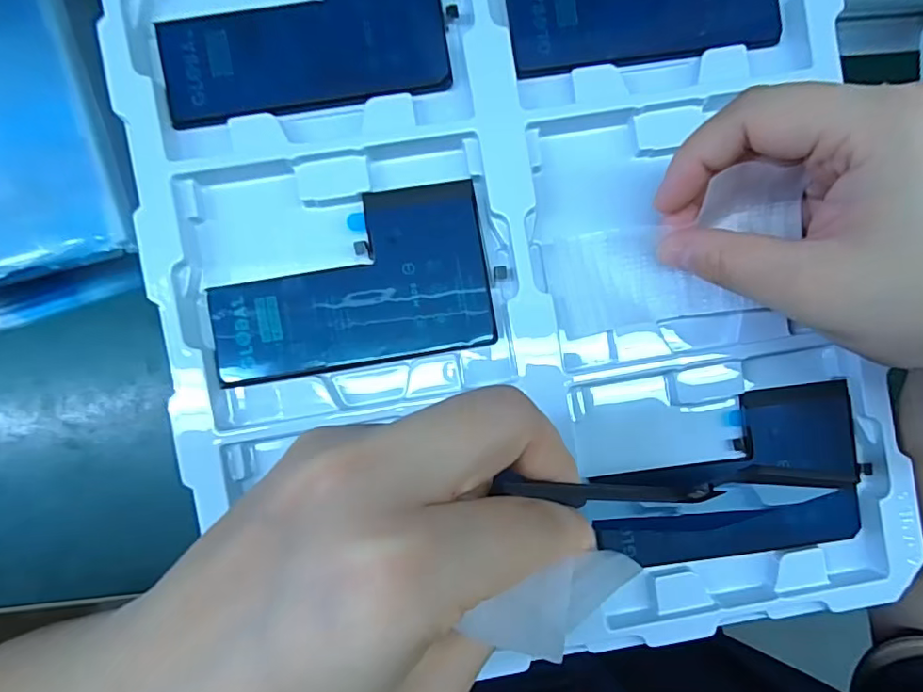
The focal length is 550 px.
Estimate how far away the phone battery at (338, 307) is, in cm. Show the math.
Opposite edges: (208, 309), (486, 261)
Real size ≈ 11.1 cm
Apparent size = √((486 − 208)² + (309 − 261)²) = 282 px
Distance from the camera = focal length × real size ÷ apparent size = 550 × 11.1 ÷ 282 = 21.6 cm
